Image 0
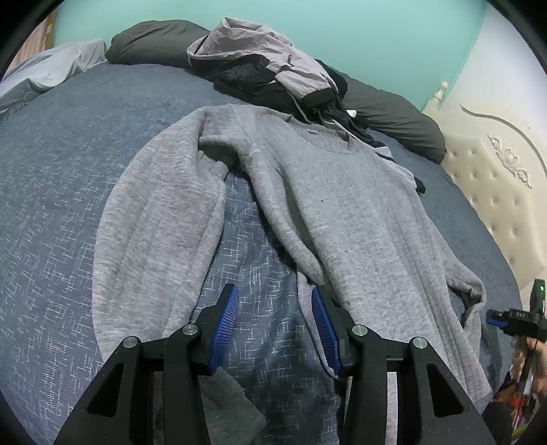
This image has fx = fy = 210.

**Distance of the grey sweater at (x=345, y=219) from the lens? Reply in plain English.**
In camera coordinates, the grey sweater at (x=345, y=219) has a depth of 22.2 cm.

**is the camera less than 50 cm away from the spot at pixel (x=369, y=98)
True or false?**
False.

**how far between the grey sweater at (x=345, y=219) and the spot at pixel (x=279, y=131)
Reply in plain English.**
The grey sweater at (x=345, y=219) and the spot at pixel (x=279, y=131) sit about 20.4 cm from each other.

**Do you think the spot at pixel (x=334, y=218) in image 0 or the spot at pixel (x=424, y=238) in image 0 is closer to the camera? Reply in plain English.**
Looking at the spot at pixel (x=334, y=218) in image 0 and the spot at pixel (x=424, y=238) in image 0, what sits nearer the lens is the spot at pixel (x=334, y=218) in image 0.

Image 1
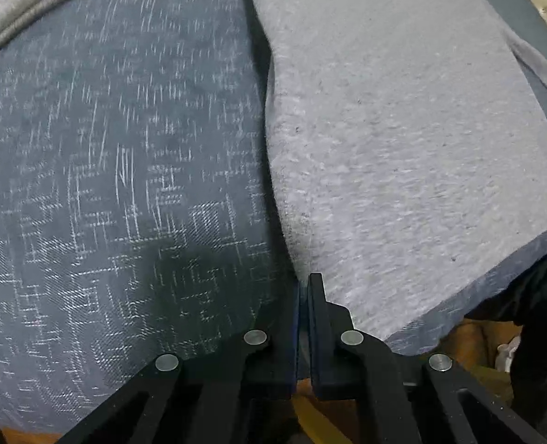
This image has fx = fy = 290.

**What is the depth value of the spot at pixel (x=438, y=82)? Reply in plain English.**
Seen from the camera, the spot at pixel (x=438, y=82) lies at a depth of 22.6 cm.

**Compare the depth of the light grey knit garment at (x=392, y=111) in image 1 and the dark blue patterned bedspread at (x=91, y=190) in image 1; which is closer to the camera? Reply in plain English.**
Between the light grey knit garment at (x=392, y=111) in image 1 and the dark blue patterned bedspread at (x=91, y=190) in image 1, the lens is nearest to the dark blue patterned bedspread.

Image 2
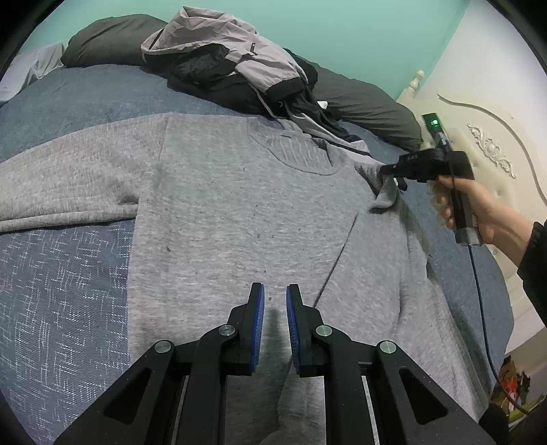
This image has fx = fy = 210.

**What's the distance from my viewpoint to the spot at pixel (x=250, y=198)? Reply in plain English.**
The distance between the camera and the spot at pixel (x=250, y=198) comes out to 21.5 cm.

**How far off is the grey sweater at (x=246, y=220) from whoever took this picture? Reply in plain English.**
Seen from the camera, the grey sweater at (x=246, y=220) lies at a depth of 19.4 cm.

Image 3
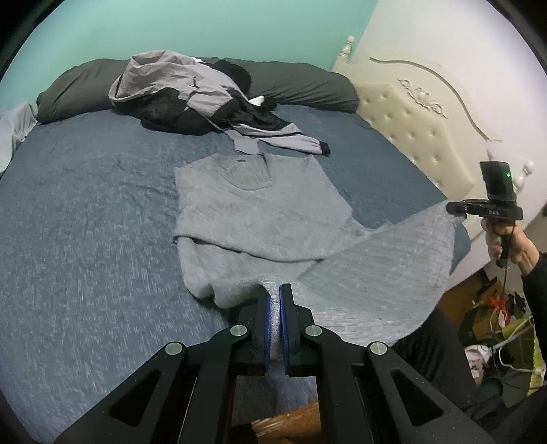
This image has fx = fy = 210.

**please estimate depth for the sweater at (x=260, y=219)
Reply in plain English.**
The sweater at (x=260, y=219) lies at roughly 44.6 cm from the camera.

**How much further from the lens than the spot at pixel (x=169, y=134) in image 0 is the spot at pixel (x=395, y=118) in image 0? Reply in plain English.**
Compared with the spot at pixel (x=169, y=134) in image 0, the spot at pixel (x=395, y=118) in image 0 is farther from the lens by 57.0 cm.

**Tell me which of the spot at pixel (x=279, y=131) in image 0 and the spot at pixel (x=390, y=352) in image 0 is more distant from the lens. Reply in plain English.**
When the spot at pixel (x=279, y=131) in image 0 and the spot at pixel (x=390, y=352) in image 0 are compared by camera distance, the farther is the spot at pixel (x=279, y=131) in image 0.

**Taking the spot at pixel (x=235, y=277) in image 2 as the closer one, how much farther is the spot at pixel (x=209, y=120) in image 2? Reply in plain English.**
Along the optical axis, the spot at pixel (x=209, y=120) in image 2 is offset behind the spot at pixel (x=235, y=277) in image 2 by 13.4 cm.

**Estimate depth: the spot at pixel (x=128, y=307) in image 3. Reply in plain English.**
From the lens, the spot at pixel (x=128, y=307) in image 3 is about 26.2 cm away.

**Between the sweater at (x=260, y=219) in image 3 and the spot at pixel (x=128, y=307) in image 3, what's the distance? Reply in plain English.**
The estimated distance from the spot at pixel (x=128, y=307) in image 3 to the sweater at (x=260, y=219) in image 3 is 31.2 cm.

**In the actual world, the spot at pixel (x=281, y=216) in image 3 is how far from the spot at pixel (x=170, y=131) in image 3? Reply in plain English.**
The spot at pixel (x=170, y=131) in image 3 lies at a distance from the spot at pixel (x=281, y=216) in image 3 of about 45.8 cm.

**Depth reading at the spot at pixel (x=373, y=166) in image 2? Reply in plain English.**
The depth of the spot at pixel (x=373, y=166) in image 2 is 40.0 cm.

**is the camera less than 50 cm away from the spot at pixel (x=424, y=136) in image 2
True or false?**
False.

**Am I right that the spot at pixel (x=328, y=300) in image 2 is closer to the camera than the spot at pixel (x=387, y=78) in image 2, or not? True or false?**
True.

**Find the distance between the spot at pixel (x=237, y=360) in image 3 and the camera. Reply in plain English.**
Measured from the camera, the spot at pixel (x=237, y=360) in image 3 is 6.6 cm away.

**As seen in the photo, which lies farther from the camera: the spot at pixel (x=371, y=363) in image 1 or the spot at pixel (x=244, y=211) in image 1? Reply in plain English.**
Between the spot at pixel (x=371, y=363) in image 1 and the spot at pixel (x=244, y=211) in image 1, the one lying at greater depth is the spot at pixel (x=244, y=211) in image 1.

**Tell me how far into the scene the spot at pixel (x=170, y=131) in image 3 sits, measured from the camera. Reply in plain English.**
The spot at pixel (x=170, y=131) in image 3 lies at roughly 55.7 cm from the camera.

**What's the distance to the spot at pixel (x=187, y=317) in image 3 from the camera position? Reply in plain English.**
Seen from the camera, the spot at pixel (x=187, y=317) in image 3 lies at a depth of 29.0 cm.

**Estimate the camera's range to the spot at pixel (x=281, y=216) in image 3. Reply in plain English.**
The spot at pixel (x=281, y=216) in image 3 appears at a camera distance of 46.9 cm.

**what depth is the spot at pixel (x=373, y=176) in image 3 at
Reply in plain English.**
The spot at pixel (x=373, y=176) in image 3 sits 75.6 cm from the camera.

